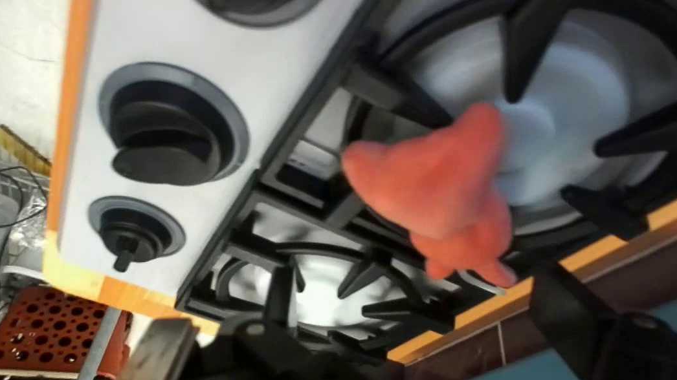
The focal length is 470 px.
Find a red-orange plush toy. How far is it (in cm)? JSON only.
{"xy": [421, 178], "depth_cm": 14.4}
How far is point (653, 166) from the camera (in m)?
0.169
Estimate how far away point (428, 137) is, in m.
0.145
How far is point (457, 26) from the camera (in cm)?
12.9
